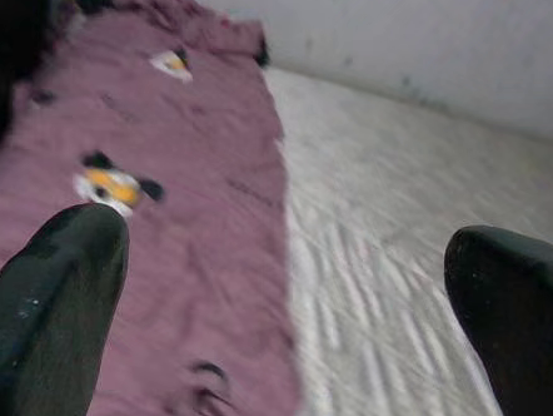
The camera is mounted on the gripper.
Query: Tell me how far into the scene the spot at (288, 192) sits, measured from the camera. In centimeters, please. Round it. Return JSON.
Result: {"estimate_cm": 86}
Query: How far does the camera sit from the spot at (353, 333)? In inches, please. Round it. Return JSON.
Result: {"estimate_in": 25}
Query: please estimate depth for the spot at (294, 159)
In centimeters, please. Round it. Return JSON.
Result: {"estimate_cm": 96}
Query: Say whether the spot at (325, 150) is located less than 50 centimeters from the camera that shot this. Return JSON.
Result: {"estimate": false}
